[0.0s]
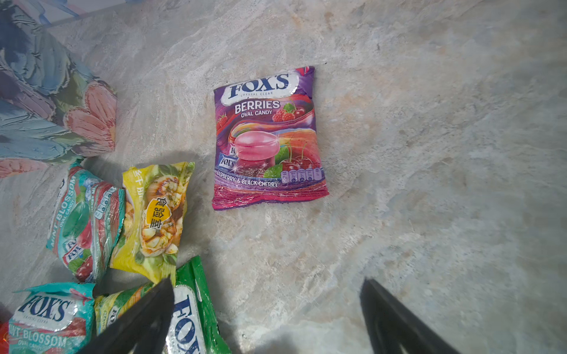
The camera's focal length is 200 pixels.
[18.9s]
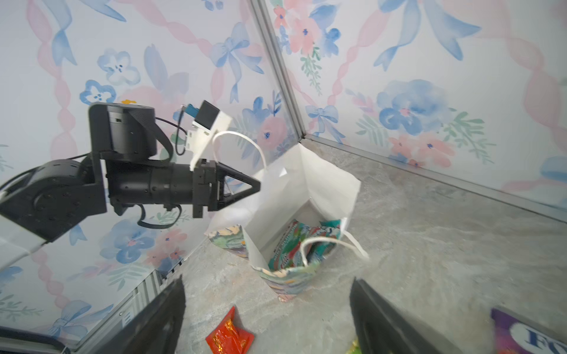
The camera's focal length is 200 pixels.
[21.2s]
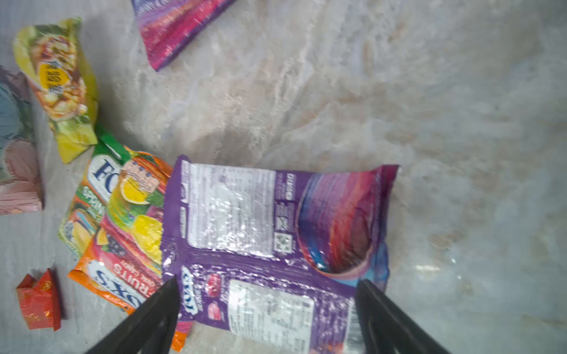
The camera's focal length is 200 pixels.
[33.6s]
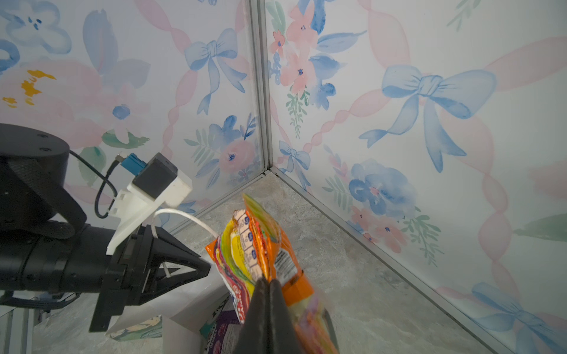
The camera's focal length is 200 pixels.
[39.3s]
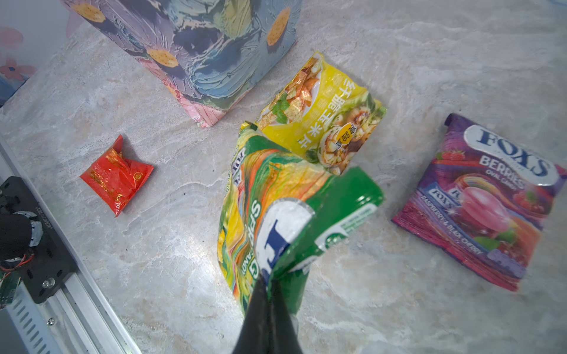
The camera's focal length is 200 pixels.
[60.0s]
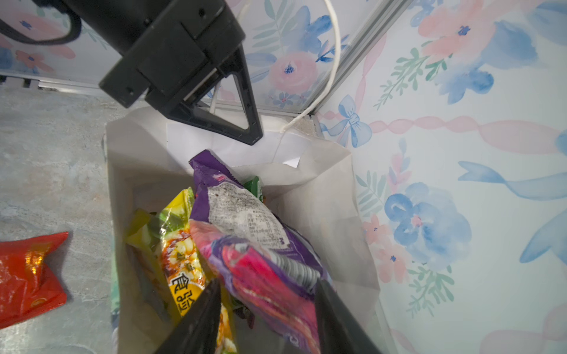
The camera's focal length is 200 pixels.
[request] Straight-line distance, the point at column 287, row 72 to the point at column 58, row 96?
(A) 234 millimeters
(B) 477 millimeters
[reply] (B) 477 millimeters
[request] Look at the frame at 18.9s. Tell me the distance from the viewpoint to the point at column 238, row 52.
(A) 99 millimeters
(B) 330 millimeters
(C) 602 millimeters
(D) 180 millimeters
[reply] (C) 602 millimeters
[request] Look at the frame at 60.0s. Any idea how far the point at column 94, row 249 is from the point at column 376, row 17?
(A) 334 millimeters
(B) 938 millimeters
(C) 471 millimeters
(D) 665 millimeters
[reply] (D) 665 millimeters
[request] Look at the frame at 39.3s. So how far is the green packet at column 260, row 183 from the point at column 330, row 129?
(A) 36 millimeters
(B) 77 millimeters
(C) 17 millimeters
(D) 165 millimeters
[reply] (D) 165 millimeters
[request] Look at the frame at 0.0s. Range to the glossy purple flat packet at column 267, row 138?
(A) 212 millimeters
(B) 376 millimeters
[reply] (A) 212 millimeters
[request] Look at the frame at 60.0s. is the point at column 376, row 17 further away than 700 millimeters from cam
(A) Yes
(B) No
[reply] (B) No
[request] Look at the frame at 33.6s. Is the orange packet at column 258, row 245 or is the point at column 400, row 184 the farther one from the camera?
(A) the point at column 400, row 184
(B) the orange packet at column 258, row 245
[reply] (A) the point at column 400, row 184
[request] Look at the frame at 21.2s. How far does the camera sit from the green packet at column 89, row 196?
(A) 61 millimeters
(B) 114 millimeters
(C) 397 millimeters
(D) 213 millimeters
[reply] (D) 213 millimeters
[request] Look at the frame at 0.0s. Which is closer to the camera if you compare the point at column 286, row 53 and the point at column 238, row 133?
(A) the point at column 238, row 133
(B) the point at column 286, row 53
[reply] (A) the point at column 238, row 133
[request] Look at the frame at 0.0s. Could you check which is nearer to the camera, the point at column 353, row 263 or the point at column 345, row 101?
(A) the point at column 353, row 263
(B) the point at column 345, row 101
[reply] (A) the point at column 353, row 263
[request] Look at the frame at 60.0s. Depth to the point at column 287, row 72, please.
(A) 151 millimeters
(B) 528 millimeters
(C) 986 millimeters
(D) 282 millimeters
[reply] (B) 528 millimeters
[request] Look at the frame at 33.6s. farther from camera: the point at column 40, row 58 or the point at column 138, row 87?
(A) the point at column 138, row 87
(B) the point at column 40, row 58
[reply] (A) the point at column 138, row 87
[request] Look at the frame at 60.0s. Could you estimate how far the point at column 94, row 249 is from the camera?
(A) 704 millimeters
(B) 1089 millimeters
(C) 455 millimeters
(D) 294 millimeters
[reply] (D) 294 millimeters
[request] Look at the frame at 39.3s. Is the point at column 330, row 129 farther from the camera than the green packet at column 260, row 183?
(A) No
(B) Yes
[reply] (B) Yes
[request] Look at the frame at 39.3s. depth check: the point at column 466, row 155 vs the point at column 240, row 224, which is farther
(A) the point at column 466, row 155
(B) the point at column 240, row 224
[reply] (A) the point at column 466, row 155
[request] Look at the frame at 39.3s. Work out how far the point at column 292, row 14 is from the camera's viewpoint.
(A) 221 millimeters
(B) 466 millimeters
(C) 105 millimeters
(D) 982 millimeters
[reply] (A) 221 millimeters
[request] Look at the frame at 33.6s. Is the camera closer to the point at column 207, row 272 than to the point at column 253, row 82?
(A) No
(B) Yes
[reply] (B) Yes
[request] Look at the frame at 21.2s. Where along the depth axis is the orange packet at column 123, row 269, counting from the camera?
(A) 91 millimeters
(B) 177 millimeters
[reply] (B) 177 millimeters
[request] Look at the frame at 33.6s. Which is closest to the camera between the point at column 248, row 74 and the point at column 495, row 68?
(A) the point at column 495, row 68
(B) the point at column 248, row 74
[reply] (A) the point at column 495, row 68
